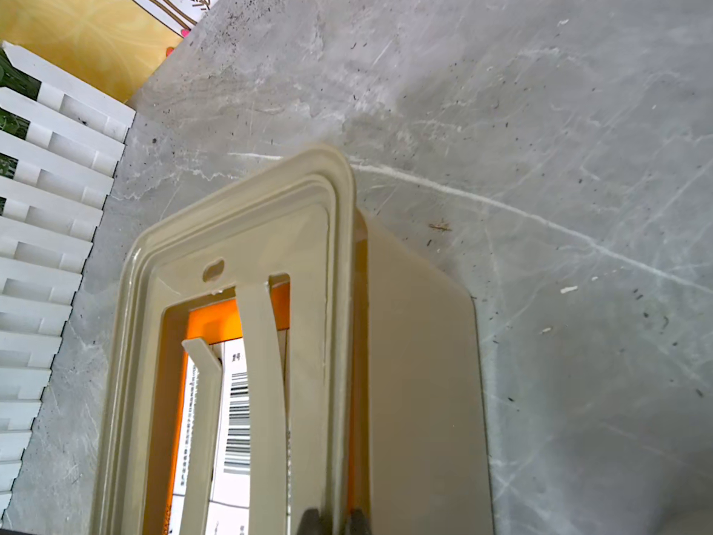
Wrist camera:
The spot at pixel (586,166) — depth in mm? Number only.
179
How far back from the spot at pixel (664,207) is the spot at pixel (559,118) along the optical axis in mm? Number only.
29
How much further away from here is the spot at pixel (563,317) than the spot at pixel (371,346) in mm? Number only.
48
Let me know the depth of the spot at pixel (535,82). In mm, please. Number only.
200
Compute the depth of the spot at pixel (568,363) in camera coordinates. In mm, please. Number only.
164
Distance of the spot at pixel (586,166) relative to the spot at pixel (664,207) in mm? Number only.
31
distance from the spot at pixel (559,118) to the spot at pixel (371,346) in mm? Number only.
135
